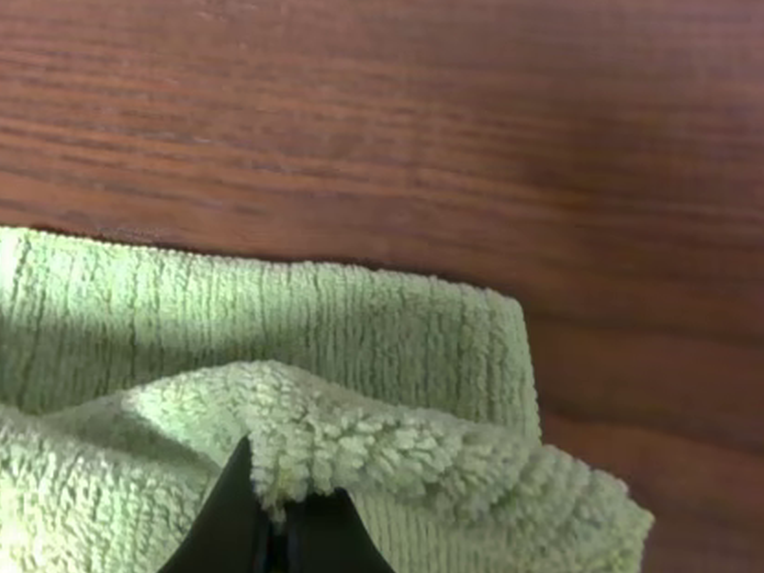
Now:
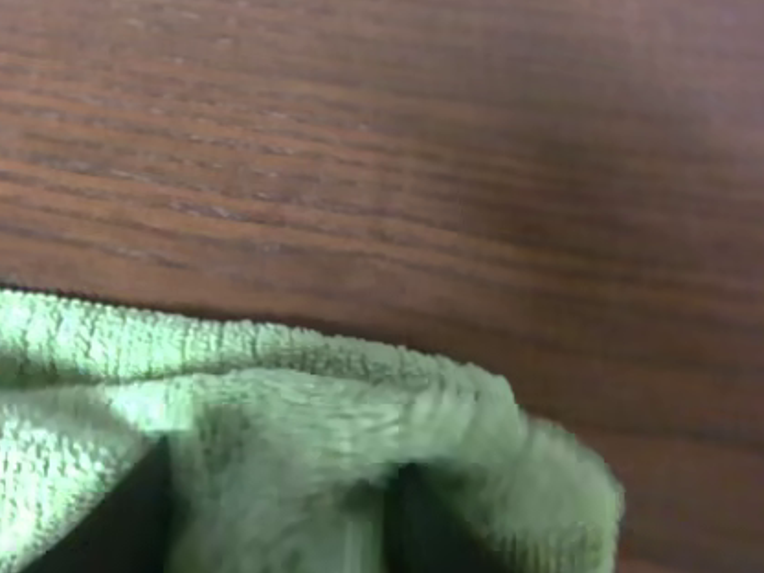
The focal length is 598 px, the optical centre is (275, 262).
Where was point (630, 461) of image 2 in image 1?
[622, 352]
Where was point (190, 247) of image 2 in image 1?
[262, 196]
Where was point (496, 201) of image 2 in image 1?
[511, 150]
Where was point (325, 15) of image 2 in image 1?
[364, 1]
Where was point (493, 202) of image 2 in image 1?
[508, 152]
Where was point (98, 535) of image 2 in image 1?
on the gripper
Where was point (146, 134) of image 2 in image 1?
[220, 108]
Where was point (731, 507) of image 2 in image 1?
[703, 385]
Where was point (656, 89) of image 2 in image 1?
[648, 51]
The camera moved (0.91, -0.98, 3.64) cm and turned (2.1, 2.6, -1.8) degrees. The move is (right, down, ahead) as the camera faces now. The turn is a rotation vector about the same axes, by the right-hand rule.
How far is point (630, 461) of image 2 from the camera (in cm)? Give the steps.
In image 1: (622, 352)
Lens distortion: small
With the camera's turn undone = (622, 352) rotated by (-2.1, -2.6, 1.8) degrees = (585, 382)
Parallax in y = 382 - 461 = -79 px
Pixels from centre = 382 - 262 = 120 px
Depth = (focal length · move down - pixels from centre · move ahead) / parallax = (598 · (-0.98) - 120 · 3.64) / (-79) = (-586.04 - 436.8) / (-79) = -1022.84 / (-79) = 12.9 cm
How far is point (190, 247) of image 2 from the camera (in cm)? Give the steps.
In image 1: (262, 196)
Lens distortion: small
With the camera's turn undone = (262, 196) rotated by (-2.1, -2.6, 1.8) degrees = (237, 217)
Parallax in x = 237 - 190 = 47 px
Pixels from centre = 237 - 275 = -38 px
Depth = (focal length · move right - pixels from centre · move ahead) / parallax = (598 · 0.91 - (-38) · 3.64) / 47 = (544.18 - (-138.32)) / 47 = 682.5 / 47 = 14.5 cm
